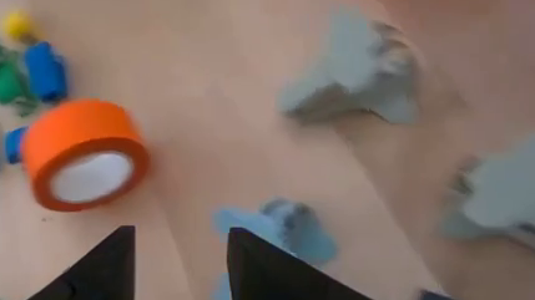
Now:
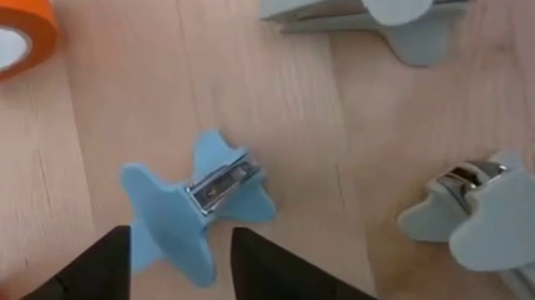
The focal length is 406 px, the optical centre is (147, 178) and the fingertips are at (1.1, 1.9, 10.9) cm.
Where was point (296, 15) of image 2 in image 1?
[303, 109]
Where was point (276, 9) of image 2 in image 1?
[290, 108]
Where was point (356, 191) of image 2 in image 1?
[393, 216]
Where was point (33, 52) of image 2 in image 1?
[134, 171]
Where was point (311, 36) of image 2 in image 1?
[322, 123]
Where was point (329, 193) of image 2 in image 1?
[375, 222]
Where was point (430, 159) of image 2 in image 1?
[437, 179]
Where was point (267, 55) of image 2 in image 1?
[296, 142]
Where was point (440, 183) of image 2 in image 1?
[451, 188]
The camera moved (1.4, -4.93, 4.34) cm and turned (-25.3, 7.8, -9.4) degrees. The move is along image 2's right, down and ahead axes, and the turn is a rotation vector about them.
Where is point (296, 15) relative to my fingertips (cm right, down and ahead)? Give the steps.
Match in image 1: (303, 109)
Lens distortion: small
Corrected for the turn = (303, 109) rotated by (25.3, -7.8, 9.4) degrees = (290, -67)
Parallax in y = -67 - 15 = -82 px
Pixels from centre = -67 - 178 = -245 px
Depth = (focal length * move down - pixels from centre * move ahead) / parallax = (406 * (-4.93) - (-245) * 4.34) / (-82) = (-2001.58 - (-1063.3)) / (-82) = -938.28 / (-82) = 11.4 cm
Right of the camera = (x - centre x) * depth / focal length = (296 - 147) * 11.4 / 406 = 4.2 cm
Down from the camera = (y - centre y) * depth / focal length = (15 - 178) * 11.4 / 406 = -4.6 cm
From the fingertips = (right, down, depth) - fingertips = (4.2, -4.6, 11.4) - (1.1, 1.9, 10.9) = (3.1, -6.5, 0.5) cm
Would closing now pinch that exact spot? no
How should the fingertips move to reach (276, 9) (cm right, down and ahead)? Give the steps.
Match in image 1: (290, 108)
Lens distortion: small
Corrected for the turn = (290, 108) rotated by (25.3, -7.8, 9.4) degrees = (276, -72)
Parallax in y = -72 - 9 = -81 px
Pixels from centre = -72 - 178 = -250 px
Depth = (focal length * move down - pixels from centre * move ahead) / parallax = (406 * (-4.93) - (-250) * 4.34) / (-81) = (-2001.58 - (-1085)) / (-81) = -916.58 / (-81) = 11.3 cm
Right of the camera = (x - centre x) * depth / focal length = (276 - 147) * 11.3 / 406 = 3.6 cm
Down from the camera = (y - centre y) * depth / focal length = (9 - 178) * 11.3 / 406 = -4.7 cm
From the fingertips = (right, down, depth) - fingertips = (3.6, -4.7, 11.3) - (1.1, 1.9, 10.9) = (2.5, -6.6, 0.4) cm
Would closing now pinch that exact spot? no
